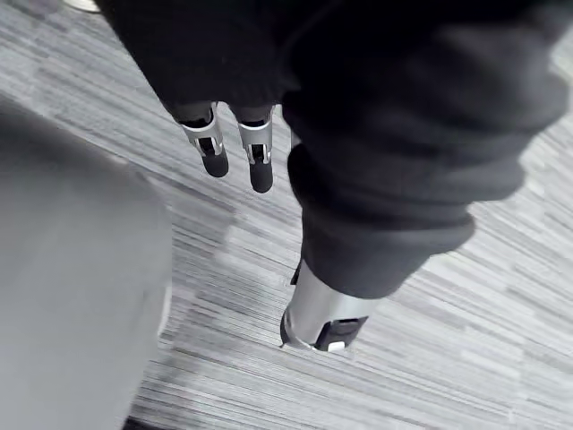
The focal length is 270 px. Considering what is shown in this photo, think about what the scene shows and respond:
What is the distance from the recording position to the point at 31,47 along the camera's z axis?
1.622ft

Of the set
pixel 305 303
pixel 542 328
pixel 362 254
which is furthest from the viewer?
pixel 542 328

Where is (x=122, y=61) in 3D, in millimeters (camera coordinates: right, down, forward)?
(-348, -332, 541)

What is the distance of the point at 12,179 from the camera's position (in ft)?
0.32

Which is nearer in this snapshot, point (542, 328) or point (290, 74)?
point (290, 74)

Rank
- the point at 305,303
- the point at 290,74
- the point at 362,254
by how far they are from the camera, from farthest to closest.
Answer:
the point at 305,303 → the point at 362,254 → the point at 290,74

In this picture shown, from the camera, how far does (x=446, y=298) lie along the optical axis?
74.0 cm

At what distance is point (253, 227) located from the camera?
0.59 metres

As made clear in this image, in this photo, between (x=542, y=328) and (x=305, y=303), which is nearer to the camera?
(x=305, y=303)

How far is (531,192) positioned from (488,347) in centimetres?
52.7

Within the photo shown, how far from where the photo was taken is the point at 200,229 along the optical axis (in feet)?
1.82

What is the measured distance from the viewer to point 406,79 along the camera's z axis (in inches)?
2.02

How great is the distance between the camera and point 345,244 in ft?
0.28

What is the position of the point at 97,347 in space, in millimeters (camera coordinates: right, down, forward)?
(-85, 51, 117)

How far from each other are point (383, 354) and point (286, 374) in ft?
0.81

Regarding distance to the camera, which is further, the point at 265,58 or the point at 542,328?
the point at 542,328

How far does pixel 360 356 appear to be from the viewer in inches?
25.11

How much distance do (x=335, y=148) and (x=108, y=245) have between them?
0.392 ft

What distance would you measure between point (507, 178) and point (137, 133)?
0.62m

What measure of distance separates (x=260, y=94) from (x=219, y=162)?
0.13 meters

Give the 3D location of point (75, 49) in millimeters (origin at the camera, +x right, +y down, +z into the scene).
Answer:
(-425, -343, 517)

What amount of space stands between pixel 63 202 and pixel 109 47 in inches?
24.18

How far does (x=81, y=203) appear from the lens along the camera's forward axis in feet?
0.39
